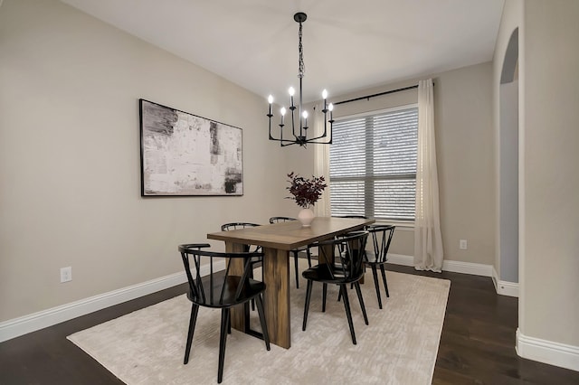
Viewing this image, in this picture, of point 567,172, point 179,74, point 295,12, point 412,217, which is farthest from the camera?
point 412,217

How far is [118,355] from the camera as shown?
1.77 metres

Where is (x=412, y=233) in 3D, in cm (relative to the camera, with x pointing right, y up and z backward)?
(179, -60, -386)

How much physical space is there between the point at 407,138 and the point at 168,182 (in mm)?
3336

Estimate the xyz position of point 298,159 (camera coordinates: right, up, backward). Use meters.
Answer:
(0.16, 0.61, -4.92)

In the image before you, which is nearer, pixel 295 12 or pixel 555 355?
pixel 555 355

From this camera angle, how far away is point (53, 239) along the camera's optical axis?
222cm

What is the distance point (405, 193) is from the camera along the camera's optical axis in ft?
12.9

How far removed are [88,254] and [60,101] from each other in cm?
136

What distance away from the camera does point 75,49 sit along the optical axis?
2361mm

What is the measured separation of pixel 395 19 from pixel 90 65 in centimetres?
290

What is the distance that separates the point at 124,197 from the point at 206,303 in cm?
177

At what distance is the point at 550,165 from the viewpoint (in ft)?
5.38

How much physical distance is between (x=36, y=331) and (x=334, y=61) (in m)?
3.94

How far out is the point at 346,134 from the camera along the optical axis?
4.44m

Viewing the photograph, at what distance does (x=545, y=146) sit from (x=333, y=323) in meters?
1.91

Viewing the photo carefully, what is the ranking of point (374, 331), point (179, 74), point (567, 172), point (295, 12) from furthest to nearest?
point (179, 74) > point (295, 12) > point (374, 331) > point (567, 172)

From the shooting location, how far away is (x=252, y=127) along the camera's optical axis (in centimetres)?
437

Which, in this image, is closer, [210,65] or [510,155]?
[510,155]

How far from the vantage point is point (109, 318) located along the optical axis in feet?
7.55

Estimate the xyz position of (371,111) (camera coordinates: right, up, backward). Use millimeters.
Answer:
(1286, 1271, -4152)

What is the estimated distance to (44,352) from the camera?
1.81 m
